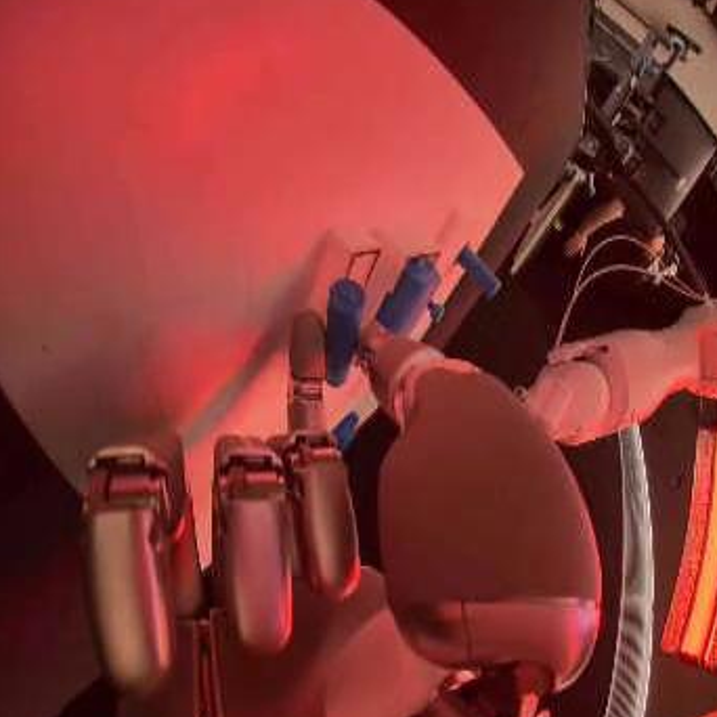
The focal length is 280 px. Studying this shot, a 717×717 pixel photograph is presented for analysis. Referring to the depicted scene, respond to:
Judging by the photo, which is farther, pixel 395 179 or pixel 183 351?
pixel 395 179

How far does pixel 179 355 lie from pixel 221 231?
0.126 ft

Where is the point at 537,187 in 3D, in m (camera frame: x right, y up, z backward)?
(0.291, 0.234, -0.387)

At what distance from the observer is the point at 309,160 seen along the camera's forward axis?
0.085 metres

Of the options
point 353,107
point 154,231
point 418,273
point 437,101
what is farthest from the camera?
point 418,273

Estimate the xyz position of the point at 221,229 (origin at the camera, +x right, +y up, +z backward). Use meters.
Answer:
(-0.040, 0.032, -0.076)

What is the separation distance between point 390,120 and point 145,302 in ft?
0.327

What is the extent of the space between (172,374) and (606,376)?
45.0cm

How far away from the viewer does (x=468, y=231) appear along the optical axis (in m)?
0.248

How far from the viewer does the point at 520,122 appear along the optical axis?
0.185 m

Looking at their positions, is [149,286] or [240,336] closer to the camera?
[149,286]

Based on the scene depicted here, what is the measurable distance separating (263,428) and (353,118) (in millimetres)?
150

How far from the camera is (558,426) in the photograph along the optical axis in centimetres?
29.8

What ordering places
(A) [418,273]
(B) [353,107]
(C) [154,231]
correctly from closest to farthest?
(C) [154,231], (B) [353,107], (A) [418,273]

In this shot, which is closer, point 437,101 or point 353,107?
point 353,107

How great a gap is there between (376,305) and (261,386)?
2.81 inches

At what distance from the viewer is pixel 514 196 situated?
307 millimetres

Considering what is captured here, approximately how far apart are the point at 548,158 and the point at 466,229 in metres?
0.236

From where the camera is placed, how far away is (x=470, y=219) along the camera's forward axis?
0.758 ft

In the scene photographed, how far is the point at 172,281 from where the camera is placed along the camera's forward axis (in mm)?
72

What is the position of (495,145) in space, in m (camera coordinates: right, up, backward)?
(0.100, 0.129, -0.177)

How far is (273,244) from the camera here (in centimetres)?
9.5

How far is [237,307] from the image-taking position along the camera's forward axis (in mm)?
100
